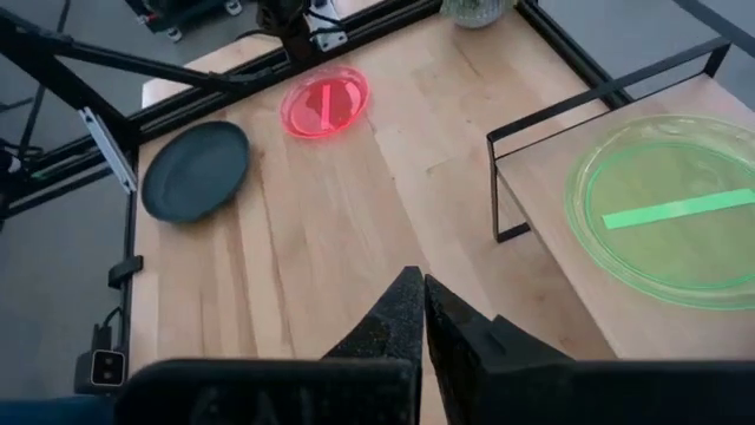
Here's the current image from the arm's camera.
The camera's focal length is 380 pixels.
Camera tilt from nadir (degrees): 32
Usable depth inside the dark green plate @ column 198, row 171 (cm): 1.8
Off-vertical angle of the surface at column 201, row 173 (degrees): 89
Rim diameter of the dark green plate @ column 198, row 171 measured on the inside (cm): 17.5
